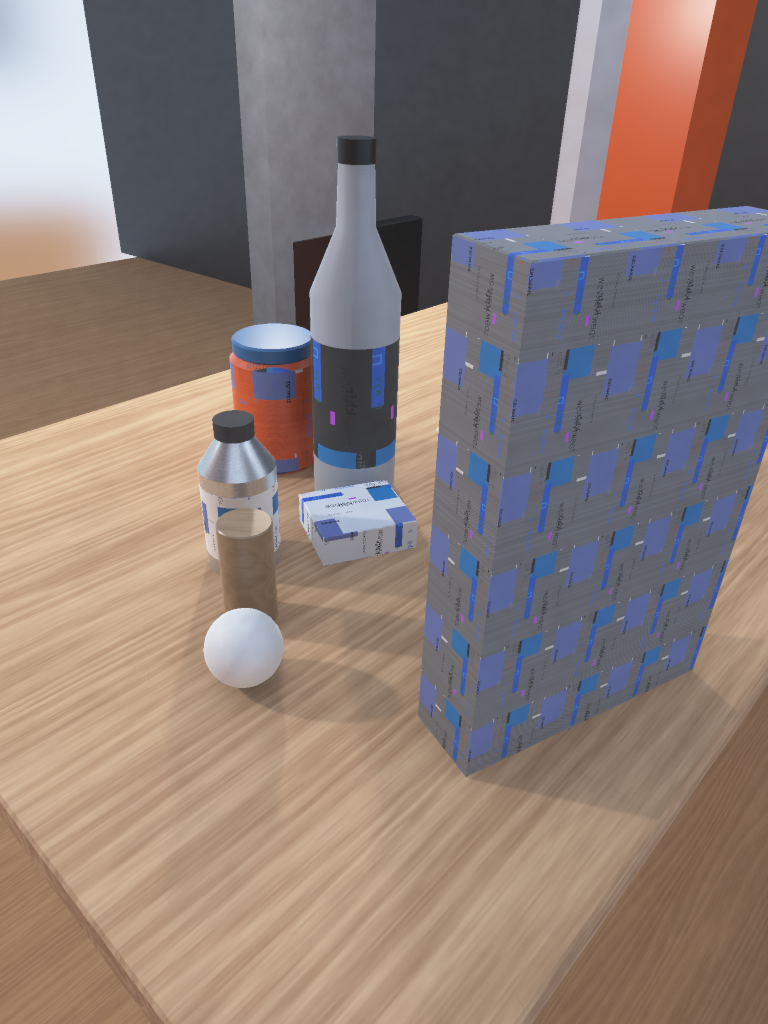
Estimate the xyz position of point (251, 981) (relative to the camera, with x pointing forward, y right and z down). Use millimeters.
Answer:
(337, -60, 211)

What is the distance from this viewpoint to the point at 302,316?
1809mm

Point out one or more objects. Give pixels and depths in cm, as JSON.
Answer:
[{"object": "bottle", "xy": [236, 478], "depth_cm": 54.5}, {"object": "jar", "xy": [276, 390], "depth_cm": 68.2}]

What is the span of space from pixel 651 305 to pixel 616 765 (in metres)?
0.270

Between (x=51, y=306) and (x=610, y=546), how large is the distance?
14.450 ft

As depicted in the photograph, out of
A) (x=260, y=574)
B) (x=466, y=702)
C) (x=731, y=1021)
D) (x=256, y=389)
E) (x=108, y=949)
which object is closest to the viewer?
(x=108, y=949)

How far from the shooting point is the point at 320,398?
64.4 cm

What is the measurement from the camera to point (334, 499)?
643 mm

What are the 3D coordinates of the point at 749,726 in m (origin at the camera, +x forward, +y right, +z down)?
(1.679, 0.819, 0.481)

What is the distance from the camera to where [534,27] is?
2950 millimetres

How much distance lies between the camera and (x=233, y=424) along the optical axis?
540 millimetres

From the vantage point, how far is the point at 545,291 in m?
0.291

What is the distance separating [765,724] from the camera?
66.35 inches

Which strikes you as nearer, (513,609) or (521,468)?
(521,468)

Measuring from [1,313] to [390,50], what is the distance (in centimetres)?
241.2

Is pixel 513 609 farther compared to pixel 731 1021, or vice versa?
pixel 731 1021

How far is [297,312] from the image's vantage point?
70.58 inches

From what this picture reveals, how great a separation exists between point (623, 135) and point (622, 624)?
4.758 ft
